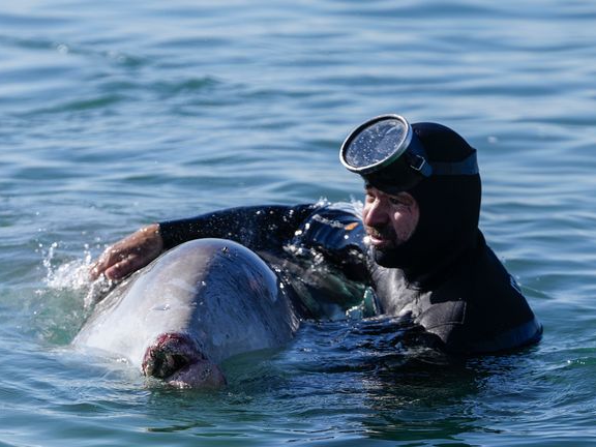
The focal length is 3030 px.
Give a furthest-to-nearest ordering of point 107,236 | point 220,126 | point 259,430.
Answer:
point 220,126, point 107,236, point 259,430

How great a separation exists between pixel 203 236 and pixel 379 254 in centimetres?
164

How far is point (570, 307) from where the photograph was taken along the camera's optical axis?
16696 mm

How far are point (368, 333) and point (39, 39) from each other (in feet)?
61.1

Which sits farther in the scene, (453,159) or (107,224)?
(107,224)

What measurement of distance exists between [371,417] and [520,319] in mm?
1958

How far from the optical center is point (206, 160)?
75.8 feet

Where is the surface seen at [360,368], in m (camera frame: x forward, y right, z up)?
(13.22, 0.27, -0.63)

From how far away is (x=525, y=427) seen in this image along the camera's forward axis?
12.2 m

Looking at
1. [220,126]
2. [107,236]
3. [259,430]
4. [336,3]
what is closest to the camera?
[259,430]

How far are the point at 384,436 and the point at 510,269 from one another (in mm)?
6774

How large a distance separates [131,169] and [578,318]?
6986mm

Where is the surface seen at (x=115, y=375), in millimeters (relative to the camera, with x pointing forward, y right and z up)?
(12519, -755, -627)

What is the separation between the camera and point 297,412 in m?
12.2

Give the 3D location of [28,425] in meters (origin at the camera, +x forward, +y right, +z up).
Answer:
(12.03, -1.07, -0.80)

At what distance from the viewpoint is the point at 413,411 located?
12365mm

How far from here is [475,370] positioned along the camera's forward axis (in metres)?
13.3

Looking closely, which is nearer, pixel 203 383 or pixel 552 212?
pixel 203 383

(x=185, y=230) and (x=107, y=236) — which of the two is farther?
(x=107, y=236)

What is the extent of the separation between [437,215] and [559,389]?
97 cm

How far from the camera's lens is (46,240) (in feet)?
60.7

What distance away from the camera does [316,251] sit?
51.4 ft

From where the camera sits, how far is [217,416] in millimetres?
11900
